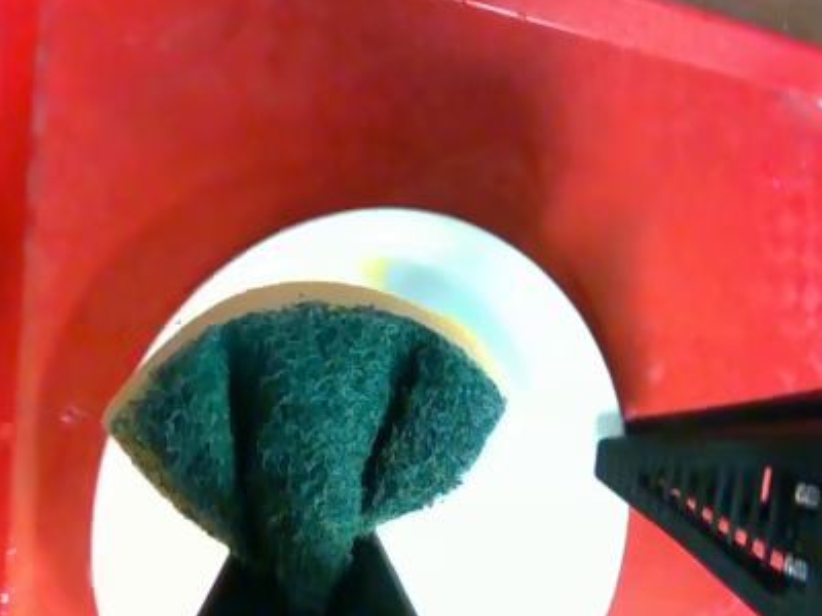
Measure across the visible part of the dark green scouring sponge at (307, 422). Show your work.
Physical size ≈ 3.5 cm
Opposite edges: (215, 537), (394, 315)
Apparent size = sqrt((394 - 215)^2 + (537 - 315)^2) = 285 px
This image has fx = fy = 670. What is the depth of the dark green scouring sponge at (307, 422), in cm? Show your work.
Distance = focal length * physical size / apparent size = 670 * 3.5 / 285 = 8.2 cm
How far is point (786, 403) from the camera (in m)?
0.217
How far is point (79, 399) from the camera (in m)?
0.192
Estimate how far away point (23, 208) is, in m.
0.186
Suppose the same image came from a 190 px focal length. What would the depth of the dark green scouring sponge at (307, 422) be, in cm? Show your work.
Distance = focal length * physical size / apparent size = 190 * 3.5 / 285 = 2.3 cm
